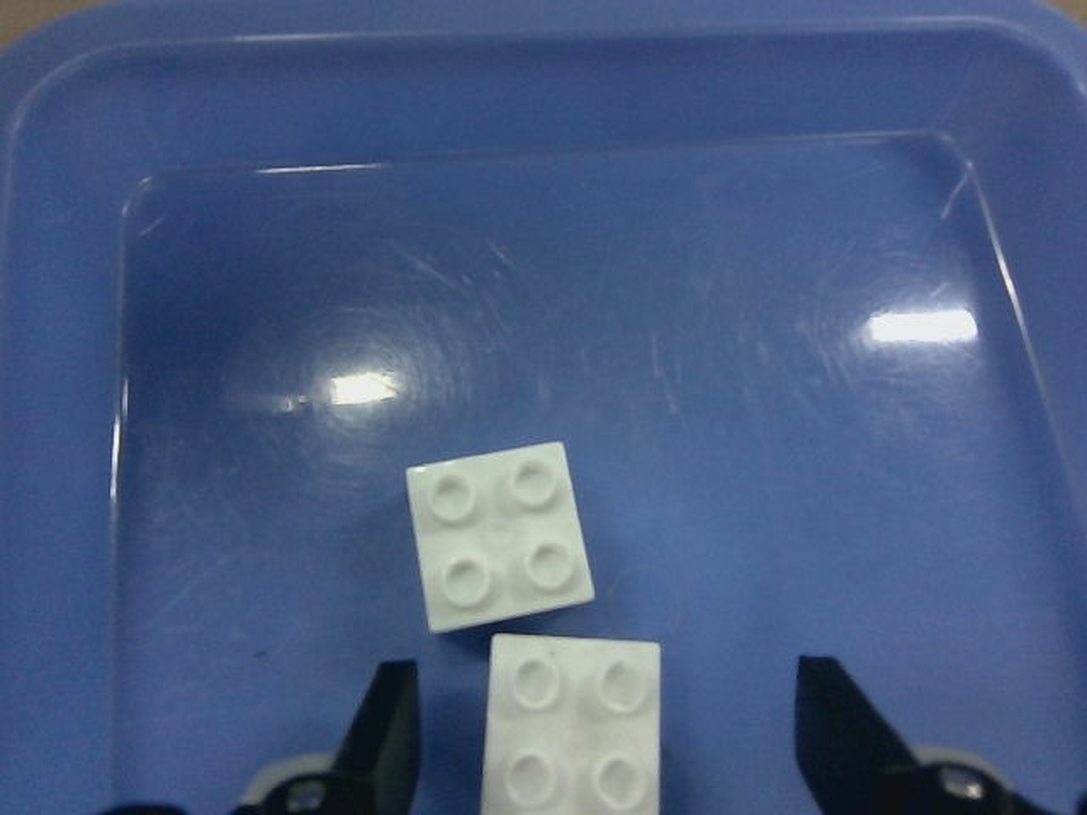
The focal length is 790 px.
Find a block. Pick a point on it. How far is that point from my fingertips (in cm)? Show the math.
Where the fingertips would meet: pixel (605, 691), depth ≈ 16.0 cm
Block: pixel (500, 544), depth ≈ 15.3 cm
Ahead = object depth - fingertip depth = 15.3 - 16.0 = -0.7 cm
Right of the fingertips ≈ -2.1 cm
Down from the fingertips ≈ -3.1 cm
Distance = √(ahead² + right² + down²) = √((-0.7)² + (-2.1)² + (-3.1)²) = 3.8 cm
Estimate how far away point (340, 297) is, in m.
0.186
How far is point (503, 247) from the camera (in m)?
0.194
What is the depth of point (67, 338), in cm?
16.9
